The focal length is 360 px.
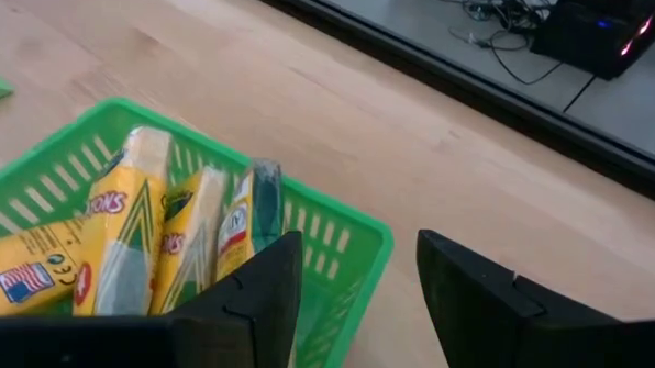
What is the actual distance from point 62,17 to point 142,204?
0.282m

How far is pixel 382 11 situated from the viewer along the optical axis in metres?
2.108

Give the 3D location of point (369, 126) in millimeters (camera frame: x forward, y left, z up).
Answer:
(260, -31, 41)

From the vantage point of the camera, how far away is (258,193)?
12.3cm

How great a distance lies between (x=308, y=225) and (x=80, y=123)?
0.362 ft

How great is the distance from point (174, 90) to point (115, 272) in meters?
0.179

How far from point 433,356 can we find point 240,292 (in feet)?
0.452

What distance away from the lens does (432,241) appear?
0.095 metres

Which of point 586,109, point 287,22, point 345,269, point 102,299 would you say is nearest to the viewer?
point 102,299

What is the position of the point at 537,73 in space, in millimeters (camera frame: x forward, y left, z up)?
(1918, -1134, 598)

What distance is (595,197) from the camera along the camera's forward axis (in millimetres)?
242

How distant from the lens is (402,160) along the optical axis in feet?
0.798

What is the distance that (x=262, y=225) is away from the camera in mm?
117

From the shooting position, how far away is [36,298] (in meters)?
0.124

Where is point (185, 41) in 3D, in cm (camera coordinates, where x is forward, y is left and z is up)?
(30.0, 12.1, 12.1)

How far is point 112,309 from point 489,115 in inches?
10.79

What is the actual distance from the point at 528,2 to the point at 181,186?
8.580ft

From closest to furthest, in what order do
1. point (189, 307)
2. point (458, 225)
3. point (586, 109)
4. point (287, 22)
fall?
1. point (189, 307)
2. point (458, 225)
3. point (287, 22)
4. point (586, 109)

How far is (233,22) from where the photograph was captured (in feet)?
1.064

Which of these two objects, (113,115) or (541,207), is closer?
(113,115)

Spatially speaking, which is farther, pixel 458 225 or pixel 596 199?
pixel 596 199

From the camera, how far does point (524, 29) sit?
2102 mm

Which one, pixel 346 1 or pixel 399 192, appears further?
pixel 346 1
